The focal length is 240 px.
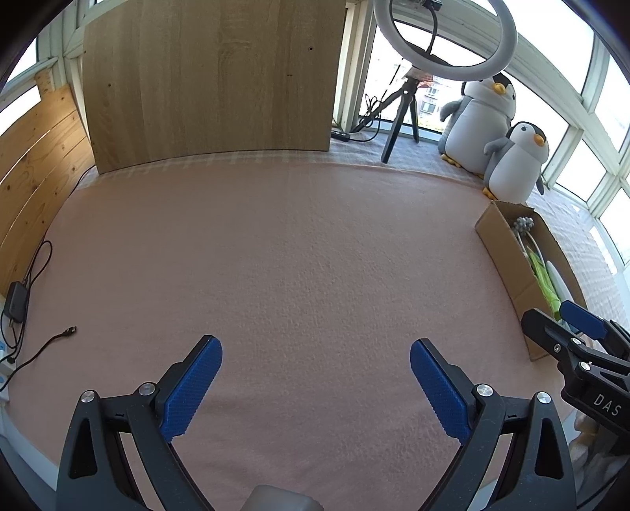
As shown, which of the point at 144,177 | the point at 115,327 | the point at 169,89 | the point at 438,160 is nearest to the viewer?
the point at 115,327

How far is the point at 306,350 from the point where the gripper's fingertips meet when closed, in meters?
0.104

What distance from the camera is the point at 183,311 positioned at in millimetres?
232

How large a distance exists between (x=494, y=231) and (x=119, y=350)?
0.532 m

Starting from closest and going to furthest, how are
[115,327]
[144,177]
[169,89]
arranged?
[115,327], [169,89], [144,177]

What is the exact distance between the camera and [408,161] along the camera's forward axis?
1.490ft

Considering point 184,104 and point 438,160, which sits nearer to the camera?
point 184,104

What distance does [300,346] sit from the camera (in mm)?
226

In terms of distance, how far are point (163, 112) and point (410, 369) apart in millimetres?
569

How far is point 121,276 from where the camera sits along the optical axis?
24.3 cm

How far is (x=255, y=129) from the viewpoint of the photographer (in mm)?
389

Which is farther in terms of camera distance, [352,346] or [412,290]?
[412,290]

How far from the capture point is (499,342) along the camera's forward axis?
0.239m

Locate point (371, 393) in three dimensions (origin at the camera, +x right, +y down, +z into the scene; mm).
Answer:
(53, 119, 204)

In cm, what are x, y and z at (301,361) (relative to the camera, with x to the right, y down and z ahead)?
(-1.4, 8.9, 21.8)

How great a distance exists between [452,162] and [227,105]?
0.514 metres

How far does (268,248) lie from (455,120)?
0.530 metres

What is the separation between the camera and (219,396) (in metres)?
0.189

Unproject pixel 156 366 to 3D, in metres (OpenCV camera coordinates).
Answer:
(-0.163, 0.101, 0.193)

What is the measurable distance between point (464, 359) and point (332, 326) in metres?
0.161

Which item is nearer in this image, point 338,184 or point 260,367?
point 260,367

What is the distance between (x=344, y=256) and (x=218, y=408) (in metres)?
0.218

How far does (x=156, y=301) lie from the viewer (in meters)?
0.233

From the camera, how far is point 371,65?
1.291 ft

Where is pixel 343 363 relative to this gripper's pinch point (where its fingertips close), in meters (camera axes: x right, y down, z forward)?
(0.027, 0.057, 0.089)

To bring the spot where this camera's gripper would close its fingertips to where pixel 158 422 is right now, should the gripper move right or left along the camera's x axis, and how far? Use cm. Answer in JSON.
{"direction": "left", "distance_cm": 4.8}

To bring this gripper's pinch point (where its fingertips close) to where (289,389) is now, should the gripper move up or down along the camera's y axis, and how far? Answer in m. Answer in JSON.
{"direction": "down", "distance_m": 0.076}
